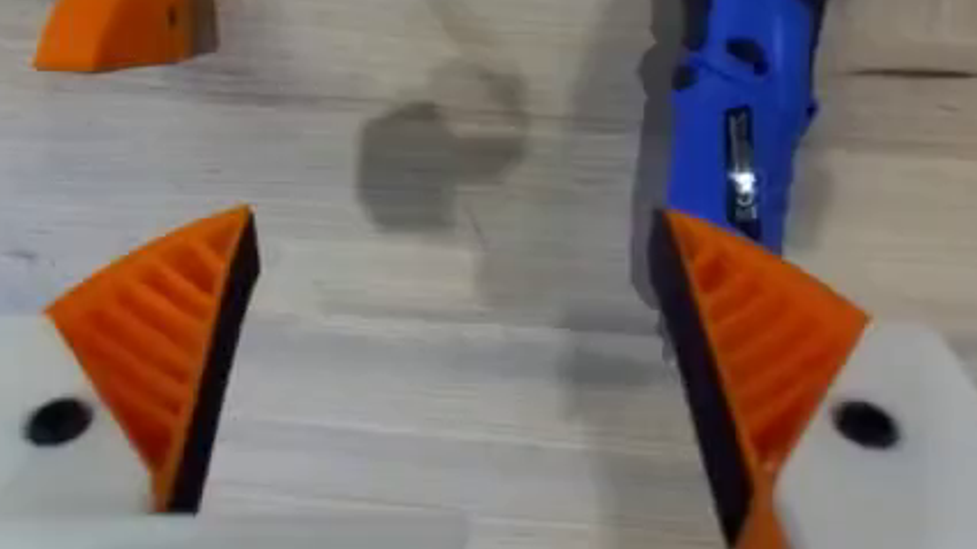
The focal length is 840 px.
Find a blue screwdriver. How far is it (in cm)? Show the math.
Position in the image: (762, 26)
Edges: (685, 15), (820, 30)
Size in pixels = sqrt((820 - 685)**2 + (30 - 15)**2) = 136 px
True size ~ 4.8 cm
Depth = focal length * true size / size in pixels = 840 * 4.8 / 136 = 29.6 cm
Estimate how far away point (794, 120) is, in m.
0.311
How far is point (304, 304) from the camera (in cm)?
37.6
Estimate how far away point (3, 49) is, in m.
0.358
